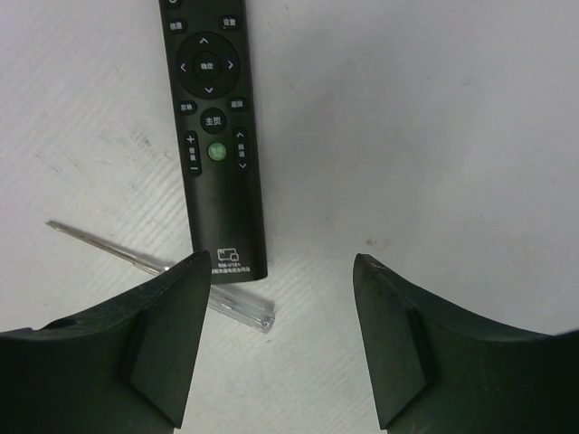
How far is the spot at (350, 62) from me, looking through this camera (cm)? 18.3cm
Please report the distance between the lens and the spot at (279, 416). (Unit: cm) 23.4cm
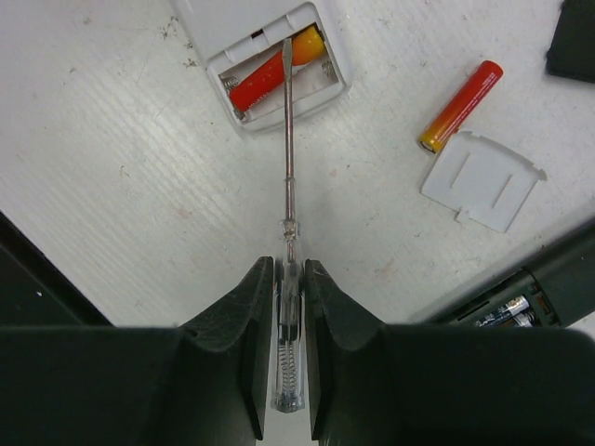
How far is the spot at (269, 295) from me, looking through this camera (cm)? 11.1cm
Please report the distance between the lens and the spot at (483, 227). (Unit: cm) 17.6cm
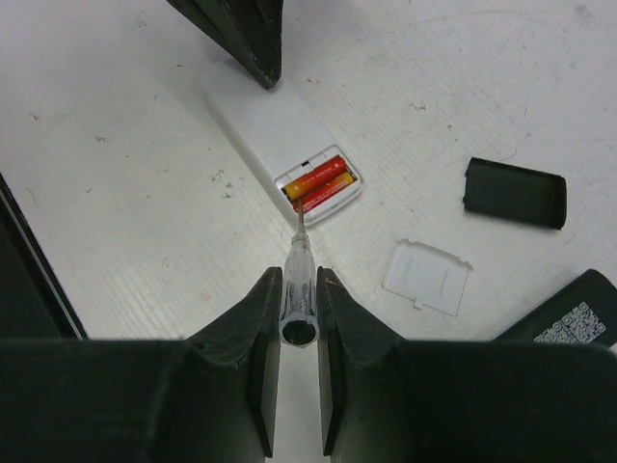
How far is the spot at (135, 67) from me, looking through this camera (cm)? 28.1cm
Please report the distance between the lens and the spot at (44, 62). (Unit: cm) 28.1cm
